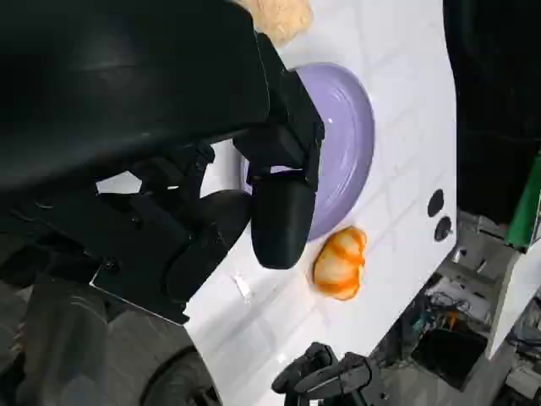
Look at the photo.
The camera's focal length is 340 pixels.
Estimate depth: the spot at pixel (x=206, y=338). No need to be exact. 38 centimeters.
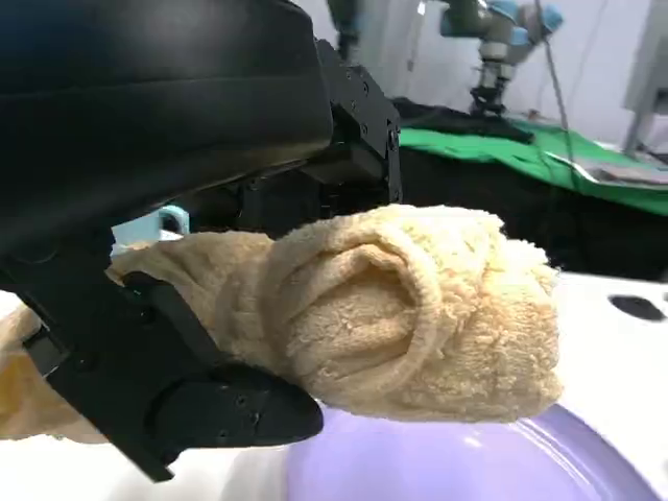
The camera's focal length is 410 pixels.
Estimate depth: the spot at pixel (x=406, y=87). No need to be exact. 173 centimeters.
